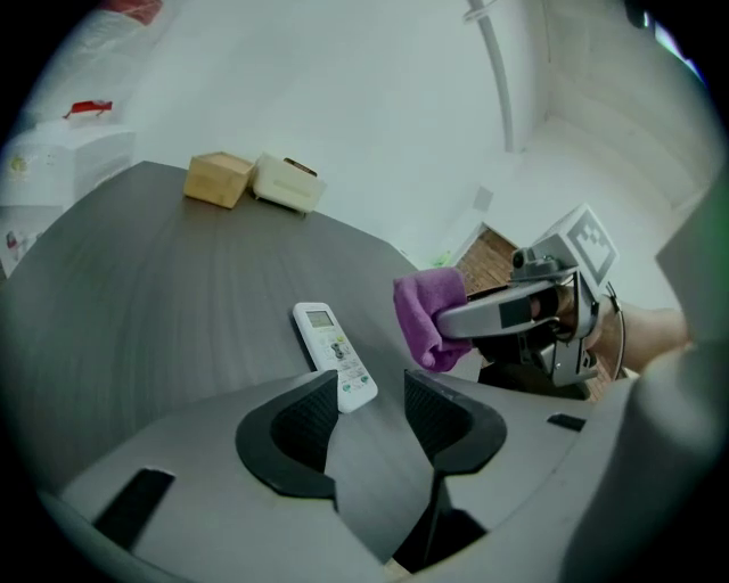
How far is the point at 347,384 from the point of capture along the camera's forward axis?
0.150m

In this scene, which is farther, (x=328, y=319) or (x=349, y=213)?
(x=349, y=213)

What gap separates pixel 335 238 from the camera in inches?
20.94

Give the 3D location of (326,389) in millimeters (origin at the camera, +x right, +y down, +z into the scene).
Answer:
(-21, 52, 79)

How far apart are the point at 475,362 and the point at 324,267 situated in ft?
1.521

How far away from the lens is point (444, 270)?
0.147 m

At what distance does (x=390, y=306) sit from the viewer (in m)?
0.380

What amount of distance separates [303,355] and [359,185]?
74.6 centimetres

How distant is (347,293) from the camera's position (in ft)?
1.057

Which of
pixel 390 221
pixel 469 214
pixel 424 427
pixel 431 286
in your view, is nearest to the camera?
pixel 424 427

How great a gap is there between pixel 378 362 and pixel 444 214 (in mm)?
1318

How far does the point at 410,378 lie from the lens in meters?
0.085

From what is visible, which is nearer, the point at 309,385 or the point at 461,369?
the point at 309,385

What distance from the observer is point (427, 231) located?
122.7 cm

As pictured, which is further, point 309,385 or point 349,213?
point 349,213

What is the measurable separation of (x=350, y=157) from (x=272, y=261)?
579 mm

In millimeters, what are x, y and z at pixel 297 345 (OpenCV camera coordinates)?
(-77, 63, 175)

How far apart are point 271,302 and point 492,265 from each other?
1.859 metres

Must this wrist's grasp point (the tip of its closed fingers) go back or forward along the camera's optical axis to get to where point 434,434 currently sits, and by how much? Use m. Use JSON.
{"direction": "back", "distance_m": 0.050}

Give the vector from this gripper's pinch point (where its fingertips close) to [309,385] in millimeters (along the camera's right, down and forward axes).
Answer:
(-35, -8, -39)

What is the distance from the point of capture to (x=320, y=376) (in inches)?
3.36

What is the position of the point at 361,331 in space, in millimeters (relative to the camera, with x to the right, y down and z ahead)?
(-10, 67, 256)

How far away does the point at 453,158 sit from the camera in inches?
33.38

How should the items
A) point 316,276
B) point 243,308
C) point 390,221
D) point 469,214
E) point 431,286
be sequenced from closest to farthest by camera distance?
point 431,286 < point 243,308 < point 316,276 < point 390,221 < point 469,214

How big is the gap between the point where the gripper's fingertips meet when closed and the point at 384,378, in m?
0.117

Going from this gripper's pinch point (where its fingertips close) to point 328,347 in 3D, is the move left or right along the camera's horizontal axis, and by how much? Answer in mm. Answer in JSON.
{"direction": "left", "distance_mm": 49}

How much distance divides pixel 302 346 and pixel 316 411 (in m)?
0.119
